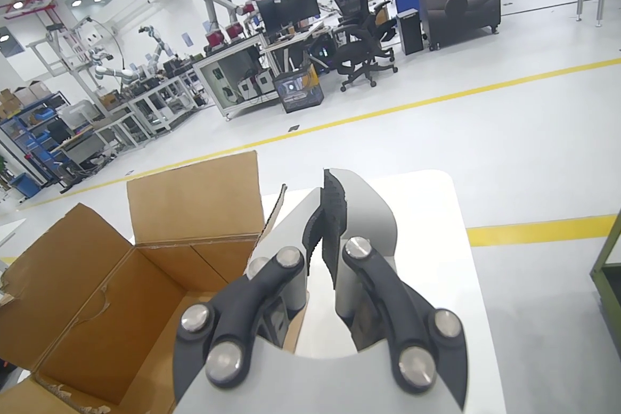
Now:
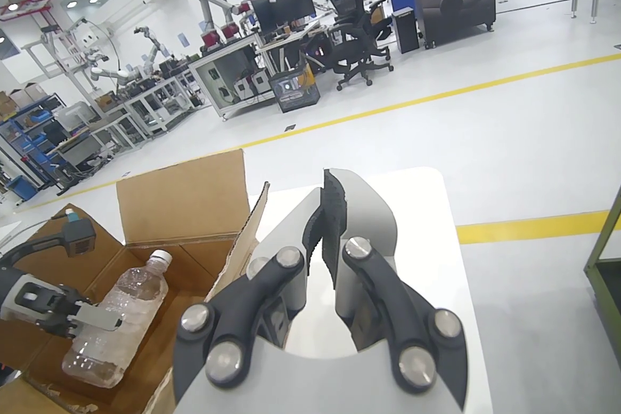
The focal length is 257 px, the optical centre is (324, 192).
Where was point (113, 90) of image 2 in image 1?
[117, 89]
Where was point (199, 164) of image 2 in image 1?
[212, 165]
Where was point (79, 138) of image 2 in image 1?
[83, 137]
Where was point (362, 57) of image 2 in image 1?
[367, 58]
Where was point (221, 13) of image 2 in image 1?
[225, 13]
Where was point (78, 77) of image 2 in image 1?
[82, 76]
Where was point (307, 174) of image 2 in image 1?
[310, 175]
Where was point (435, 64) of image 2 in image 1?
[439, 66]
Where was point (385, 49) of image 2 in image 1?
[390, 50]
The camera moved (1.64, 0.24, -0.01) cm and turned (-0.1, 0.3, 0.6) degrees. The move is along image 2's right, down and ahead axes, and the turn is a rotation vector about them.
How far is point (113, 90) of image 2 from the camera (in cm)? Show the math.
In image 1: (117, 89)
Lens distortion: too large to triangulate
Depth ≈ 452.2 cm
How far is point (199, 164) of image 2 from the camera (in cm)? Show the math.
In image 1: (212, 165)
Lens distortion: small
With the camera's turn undone = (212, 165) rotated by (0.1, -0.3, -0.6) degrees = (210, 166)
Parallax in x = 210 − 199 = 11 px
Pixels from centre = 210 − 324 = -114 px
Depth = (focal length × move right − pixels from centre × move ahead) ÷ parallax = (257 × 1.64 − (-114) × (-0.01)) ÷ 11 = (421.48 − 1.14) ÷ 11 = 420.34 ÷ 11 = 38.2 cm
